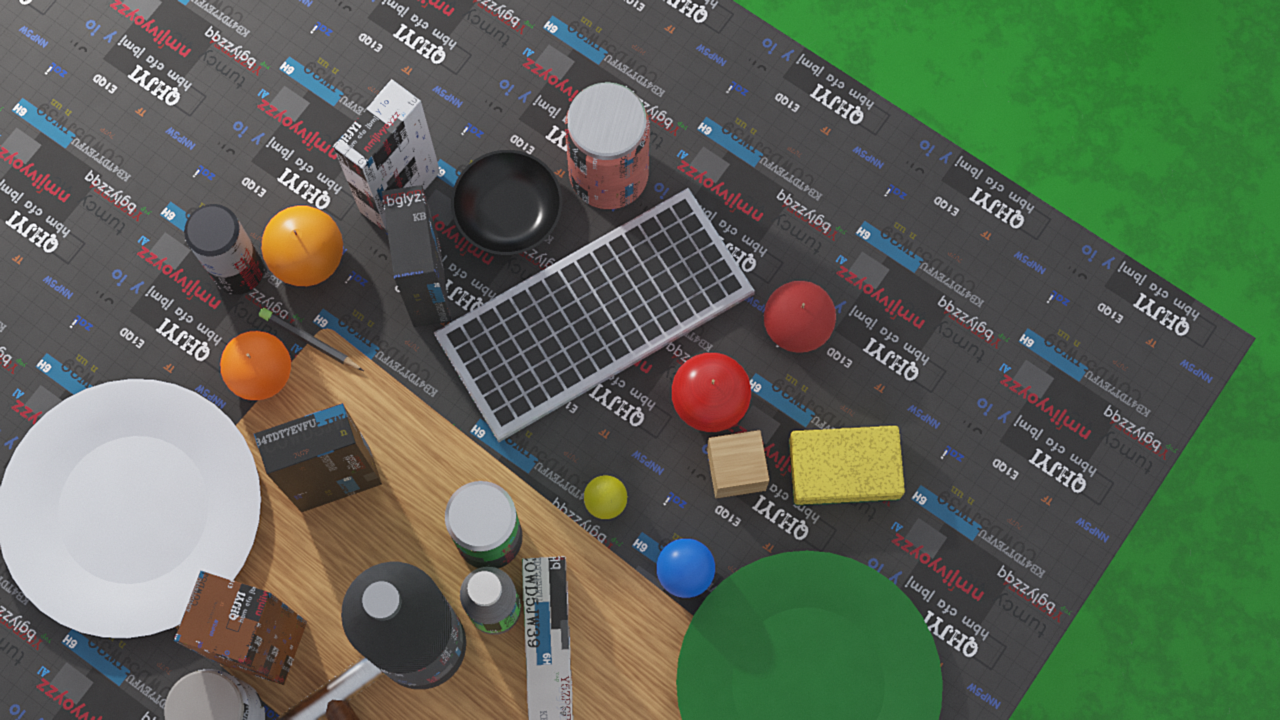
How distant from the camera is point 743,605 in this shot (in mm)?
1877

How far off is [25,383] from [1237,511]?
168.1 centimetres

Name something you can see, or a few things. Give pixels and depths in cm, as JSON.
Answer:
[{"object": "bottle", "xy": [490, 600], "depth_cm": 175.1}, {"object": "ball", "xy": [605, 497], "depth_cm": 187.2}]

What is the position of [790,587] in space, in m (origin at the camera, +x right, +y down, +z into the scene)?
(0.147, 0.222, 1.882)

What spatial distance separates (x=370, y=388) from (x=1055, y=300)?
0.703 m

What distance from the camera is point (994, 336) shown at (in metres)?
1.960

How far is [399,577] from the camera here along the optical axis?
1628 mm

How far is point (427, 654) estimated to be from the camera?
1666 millimetres

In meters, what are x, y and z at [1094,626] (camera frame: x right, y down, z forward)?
(0.636, 0.373, 2.697)

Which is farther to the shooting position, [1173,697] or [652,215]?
[1173,697]

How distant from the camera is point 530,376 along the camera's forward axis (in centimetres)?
193.0

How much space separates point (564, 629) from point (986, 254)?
0.581 metres

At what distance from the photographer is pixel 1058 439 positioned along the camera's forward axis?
6.339 ft

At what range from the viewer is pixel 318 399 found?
6.365 ft

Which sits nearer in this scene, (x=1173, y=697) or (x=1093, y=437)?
(x=1093, y=437)

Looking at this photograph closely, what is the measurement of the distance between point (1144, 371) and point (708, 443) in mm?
452

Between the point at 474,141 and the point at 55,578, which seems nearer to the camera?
the point at 55,578

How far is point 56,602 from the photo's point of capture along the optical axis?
6.134 ft
